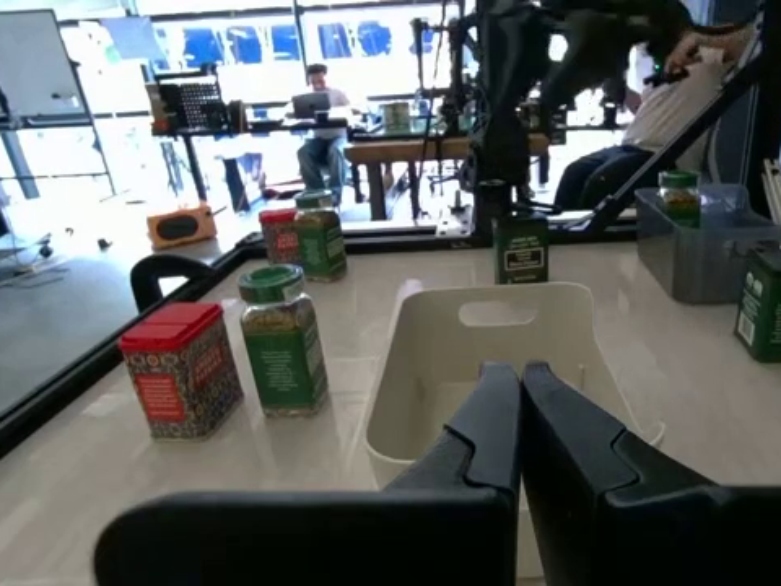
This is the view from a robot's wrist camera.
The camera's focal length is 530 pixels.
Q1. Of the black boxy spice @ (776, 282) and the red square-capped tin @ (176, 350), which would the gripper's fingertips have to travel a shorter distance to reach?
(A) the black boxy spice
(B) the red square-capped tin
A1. B

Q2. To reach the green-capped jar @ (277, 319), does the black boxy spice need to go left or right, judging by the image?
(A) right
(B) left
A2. B

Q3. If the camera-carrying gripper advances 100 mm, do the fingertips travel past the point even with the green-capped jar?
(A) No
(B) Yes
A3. A

